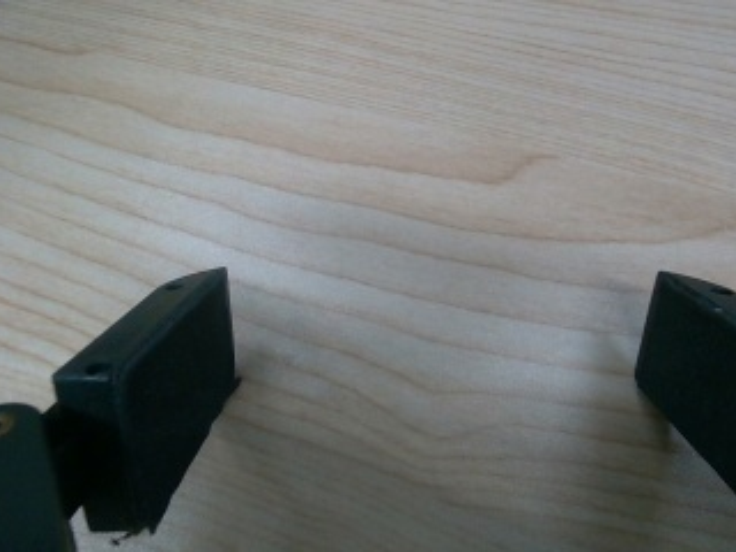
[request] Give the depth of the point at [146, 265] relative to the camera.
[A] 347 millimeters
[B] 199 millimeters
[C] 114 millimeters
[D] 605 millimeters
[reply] [C]
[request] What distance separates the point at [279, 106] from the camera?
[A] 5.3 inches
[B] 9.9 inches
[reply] [A]
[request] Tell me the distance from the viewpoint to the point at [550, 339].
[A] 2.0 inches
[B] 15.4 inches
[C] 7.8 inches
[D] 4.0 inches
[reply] [D]
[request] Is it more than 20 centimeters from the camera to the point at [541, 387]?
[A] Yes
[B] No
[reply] [B]
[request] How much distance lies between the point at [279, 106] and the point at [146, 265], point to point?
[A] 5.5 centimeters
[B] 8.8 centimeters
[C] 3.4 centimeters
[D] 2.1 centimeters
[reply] [A]
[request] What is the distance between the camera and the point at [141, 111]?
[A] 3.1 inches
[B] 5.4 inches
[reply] [B]
